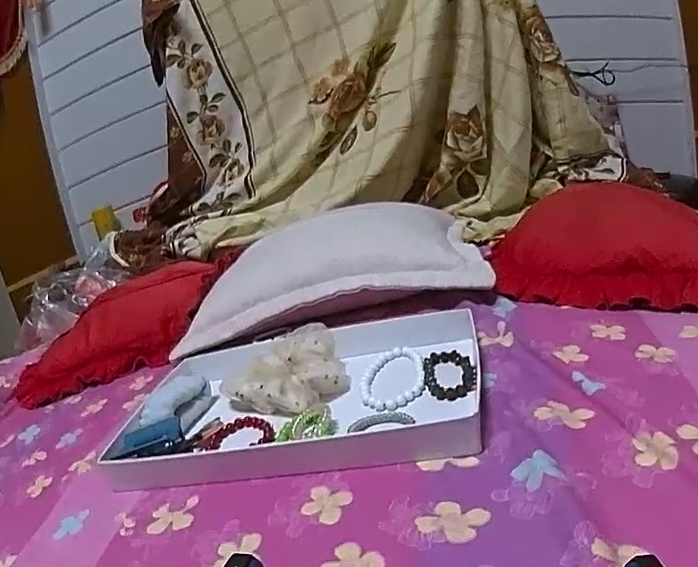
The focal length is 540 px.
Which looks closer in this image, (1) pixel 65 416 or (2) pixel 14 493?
(2) pixel 14 493

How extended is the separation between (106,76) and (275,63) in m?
0.548

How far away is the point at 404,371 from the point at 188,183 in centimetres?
94.2

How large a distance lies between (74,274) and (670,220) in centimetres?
119.1

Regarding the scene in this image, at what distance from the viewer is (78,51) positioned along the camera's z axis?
1344 millimetres

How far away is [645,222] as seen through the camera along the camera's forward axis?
578 millimetres

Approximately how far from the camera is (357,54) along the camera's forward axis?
1.137 metres

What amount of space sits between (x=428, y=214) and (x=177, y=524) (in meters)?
0.584

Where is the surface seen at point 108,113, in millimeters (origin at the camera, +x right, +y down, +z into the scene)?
(-690, -519, 1393)

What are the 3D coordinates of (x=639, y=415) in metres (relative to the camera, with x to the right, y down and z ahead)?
(0.215, 0.091, 0.348)

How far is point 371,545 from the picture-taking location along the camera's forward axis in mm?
296

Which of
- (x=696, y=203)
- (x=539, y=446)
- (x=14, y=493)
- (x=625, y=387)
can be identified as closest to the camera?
(x=539, y=446)

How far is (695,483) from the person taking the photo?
0.259 m

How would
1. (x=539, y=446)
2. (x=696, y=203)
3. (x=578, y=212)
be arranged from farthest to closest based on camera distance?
(x=696, y=203), (x=578, y=212), (x=539, y=446)

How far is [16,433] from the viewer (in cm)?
66.1

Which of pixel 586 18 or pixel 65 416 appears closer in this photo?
pixel 65 416

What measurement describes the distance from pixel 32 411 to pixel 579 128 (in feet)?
3.959

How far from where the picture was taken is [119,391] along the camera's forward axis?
0.681 m

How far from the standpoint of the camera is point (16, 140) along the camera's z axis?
4.609ft

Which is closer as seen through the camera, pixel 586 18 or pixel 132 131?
pixel 586 18

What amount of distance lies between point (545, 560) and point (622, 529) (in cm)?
5.0

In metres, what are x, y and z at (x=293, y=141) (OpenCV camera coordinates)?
(-0.133, -0.331, 1.215)

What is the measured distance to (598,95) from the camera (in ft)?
4.018
